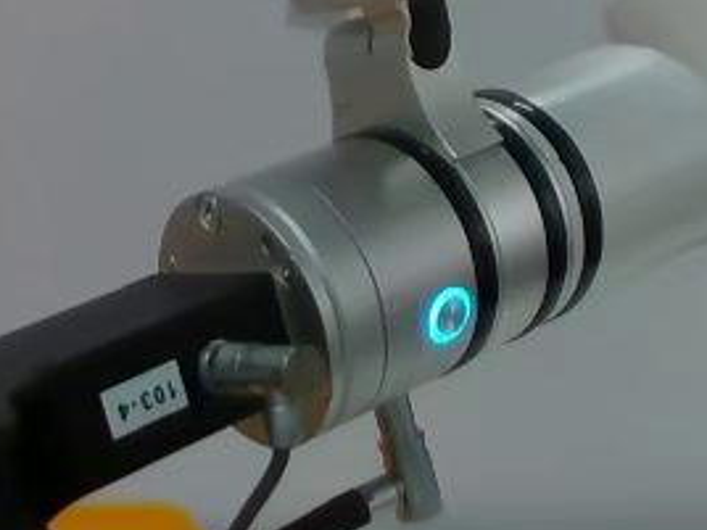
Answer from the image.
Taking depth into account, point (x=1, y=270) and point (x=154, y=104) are 12.2 cm apart.
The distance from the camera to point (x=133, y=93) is 79.1 cm.
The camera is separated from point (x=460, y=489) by 78.3 cm.
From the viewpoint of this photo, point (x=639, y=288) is 75.0 cm away.
